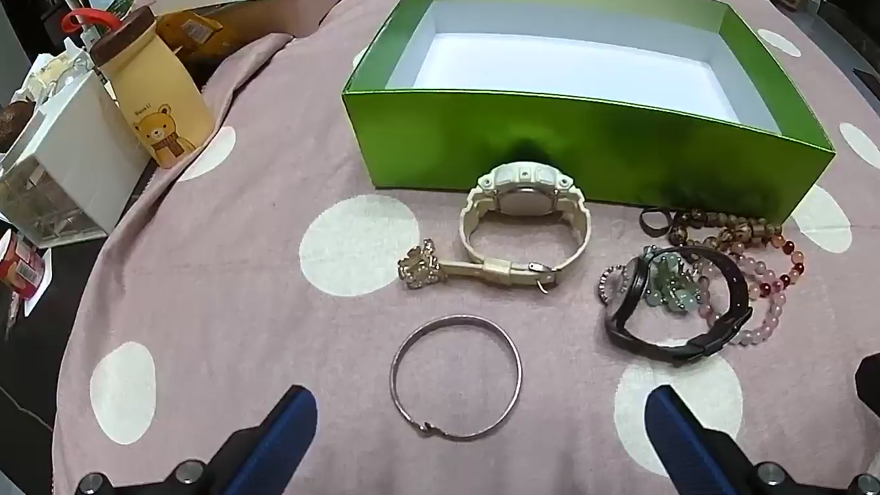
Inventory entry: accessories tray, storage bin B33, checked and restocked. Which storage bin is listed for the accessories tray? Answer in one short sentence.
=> The accessories tray is listed under storage bin B33.
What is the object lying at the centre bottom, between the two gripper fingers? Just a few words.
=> A thin silver bangle
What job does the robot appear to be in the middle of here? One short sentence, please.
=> It seems to be sorting or packing accessories from a cloth-covered table, perhaps into a box.
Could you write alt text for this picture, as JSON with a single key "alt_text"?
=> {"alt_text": "Two dark blue gripper fingers over a pink polka-dot cloth with watches, bracelets and a bangle beside an open shiny green box."}
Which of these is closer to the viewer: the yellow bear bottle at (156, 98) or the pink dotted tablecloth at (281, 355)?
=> The pink dotted tablecloth
